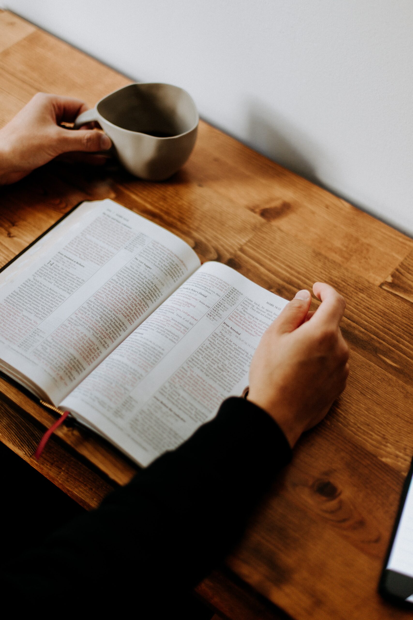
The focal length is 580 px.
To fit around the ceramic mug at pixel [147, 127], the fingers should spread 3.7 inches.
